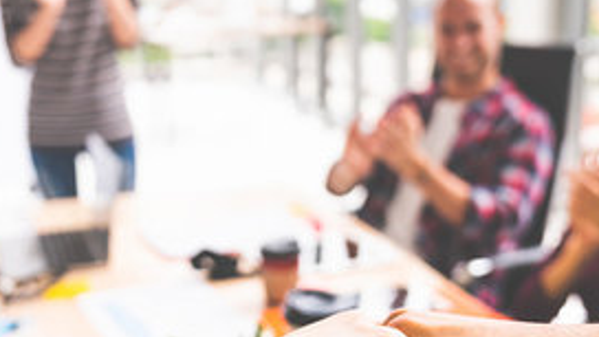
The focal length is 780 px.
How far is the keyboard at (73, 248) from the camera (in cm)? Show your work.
Endpoints: (40, 252), (109, 243)
True span ≈ 17.0 cm
Span in the image = √((109 − 40)² + (252 − 243)²) = 70 px
Distance = focal length × true span ÷ span in the image = 780 × 17.0 ÷ 70 = 189.4 cm
